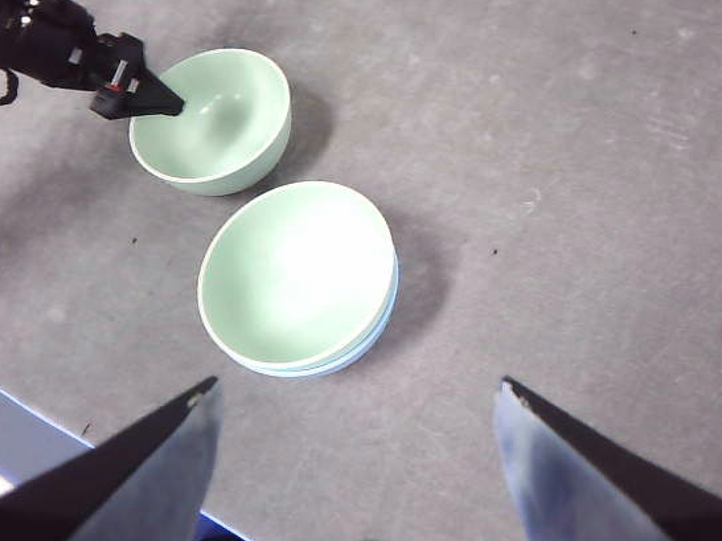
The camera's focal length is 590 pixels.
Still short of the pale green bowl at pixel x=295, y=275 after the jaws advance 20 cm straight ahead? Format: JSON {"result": true}
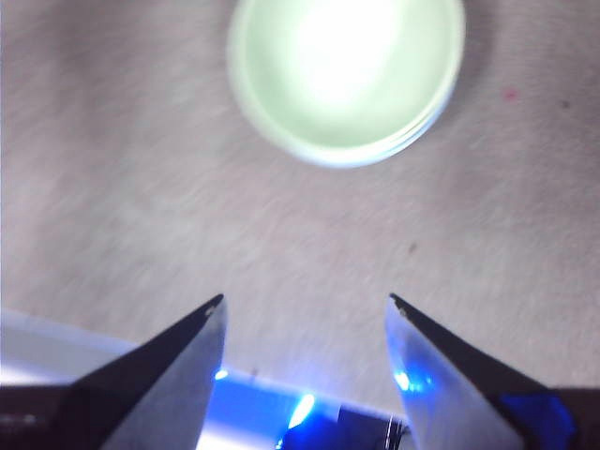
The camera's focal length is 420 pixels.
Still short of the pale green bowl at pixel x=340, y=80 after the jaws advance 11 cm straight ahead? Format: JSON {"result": true}
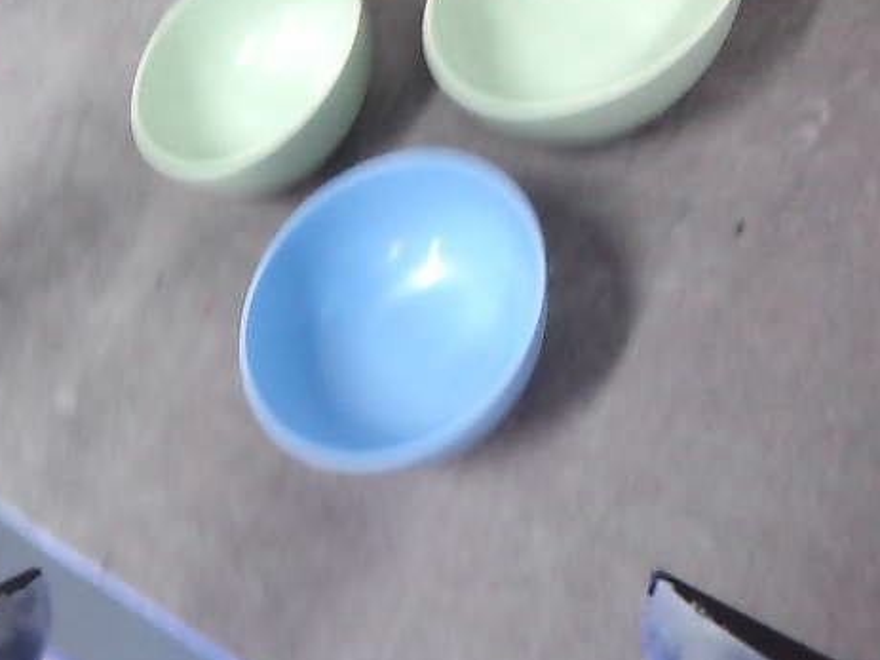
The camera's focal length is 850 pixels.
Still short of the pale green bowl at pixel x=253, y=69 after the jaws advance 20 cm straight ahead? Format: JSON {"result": true}
